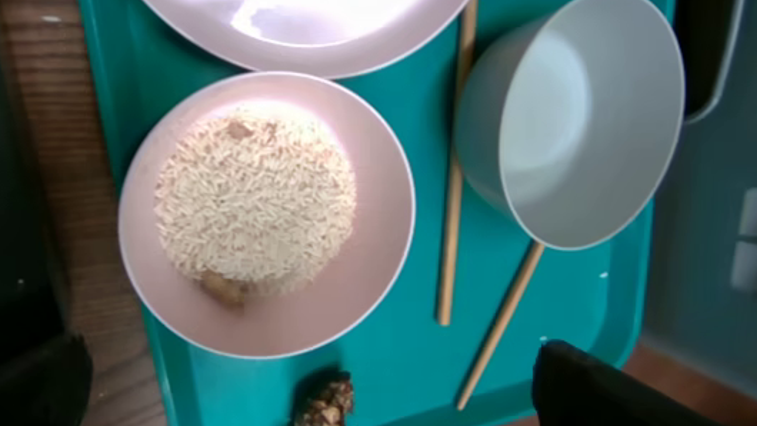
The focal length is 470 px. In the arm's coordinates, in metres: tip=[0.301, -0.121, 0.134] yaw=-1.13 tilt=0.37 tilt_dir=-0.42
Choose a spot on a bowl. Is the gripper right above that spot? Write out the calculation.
Bowl: pixel (286, 323)
Where the gripper would land: (236, 213)
Offset right in the image ≈ 0.019 m
Offset up in the image ≈ -0.050 m
Image right, in the arm's axes = (cos(yaw), sin(yaw)) = (cos(-1.13), sin(-1.13)) = (0.427, -0.904)
Image up, in the arm's axes = (-sin(yaw), cos(yaw)) = (0.904, 0.427)
Move = offset right × image right + offset up × image up = 0.019 × (0.427, -0.904) + (-0.050) × (0.904, 0.427) = (-0.037, -0.039) m
New position = tip + move = (0.301, -0.121) + (-0.037, -0.039) = (0.264, -0.160) m
Distance to move = √((-0.037)² + (-0.039)²) = 0.054 m
Lined up (within 0.02 m)? 0.054 ≥ 0.02, so no
